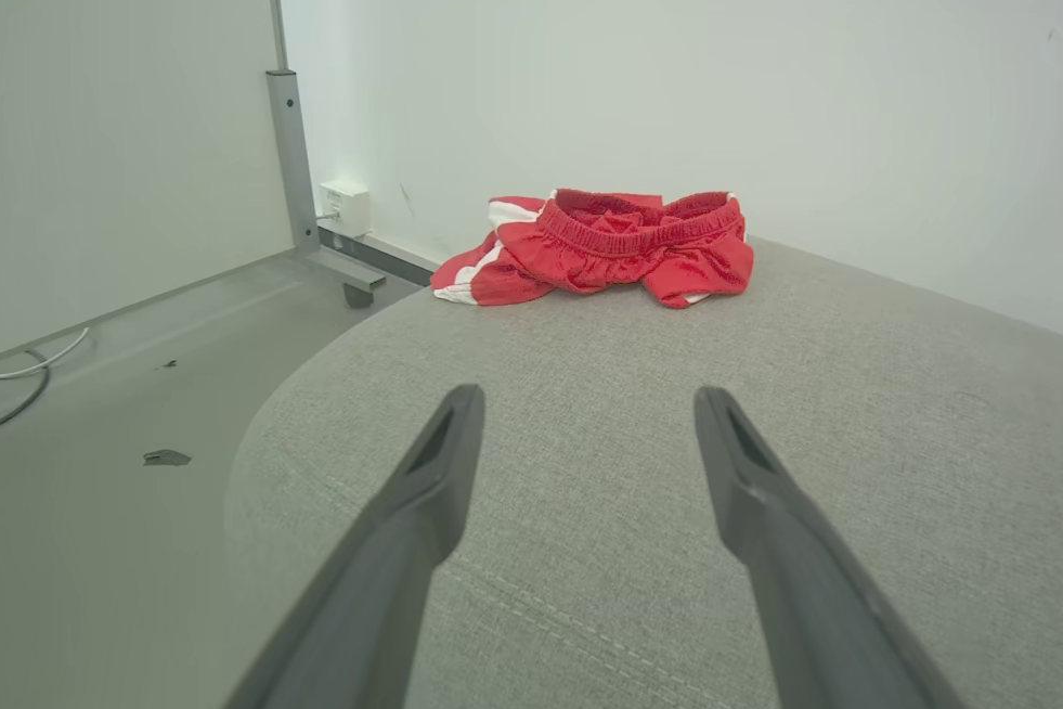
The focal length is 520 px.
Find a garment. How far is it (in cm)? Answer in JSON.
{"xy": [575, 241], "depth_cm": 36.3}
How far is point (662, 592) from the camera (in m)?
0.223
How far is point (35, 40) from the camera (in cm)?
56.4
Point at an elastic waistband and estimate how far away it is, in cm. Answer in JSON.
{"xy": [652, 237], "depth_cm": 38.5}
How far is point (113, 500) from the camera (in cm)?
57.1
